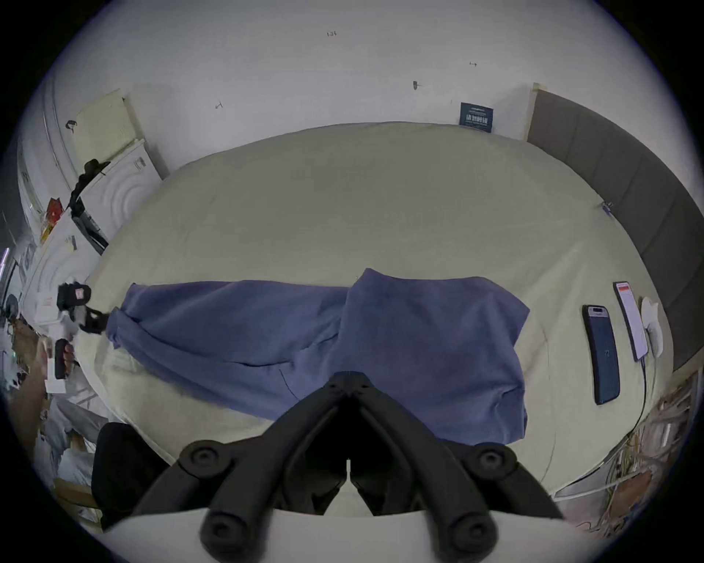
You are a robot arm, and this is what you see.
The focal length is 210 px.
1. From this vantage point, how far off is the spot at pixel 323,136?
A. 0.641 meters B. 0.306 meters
A. 0.641 meters
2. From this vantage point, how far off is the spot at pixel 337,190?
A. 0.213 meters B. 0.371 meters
B. 0.371 meters
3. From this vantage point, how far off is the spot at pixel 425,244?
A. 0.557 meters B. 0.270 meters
B. 0.270 meters
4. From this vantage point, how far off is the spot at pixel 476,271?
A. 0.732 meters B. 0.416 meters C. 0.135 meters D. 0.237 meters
D. 0.237 meters
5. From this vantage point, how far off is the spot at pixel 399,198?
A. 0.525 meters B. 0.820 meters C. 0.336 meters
C. 0.336 meters
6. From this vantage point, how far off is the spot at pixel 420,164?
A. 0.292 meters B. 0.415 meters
B. 0.415 meters
